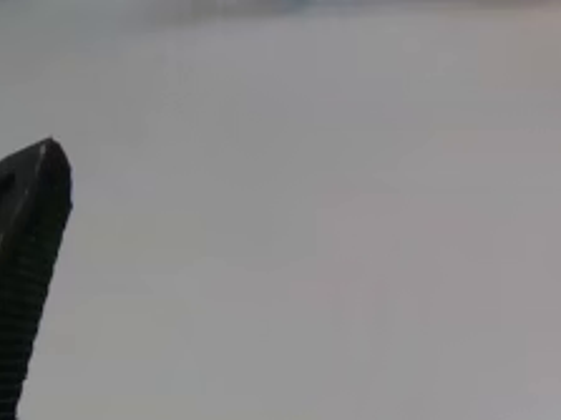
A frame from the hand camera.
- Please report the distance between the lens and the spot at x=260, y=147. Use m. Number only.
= 0.376
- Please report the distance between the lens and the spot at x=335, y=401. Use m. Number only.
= 0.267
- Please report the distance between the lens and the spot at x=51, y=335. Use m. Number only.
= 0.297
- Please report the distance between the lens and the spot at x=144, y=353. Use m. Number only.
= 0.287
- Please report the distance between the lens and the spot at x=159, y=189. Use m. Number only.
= 0.356
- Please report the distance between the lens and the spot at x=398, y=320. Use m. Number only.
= 0.291
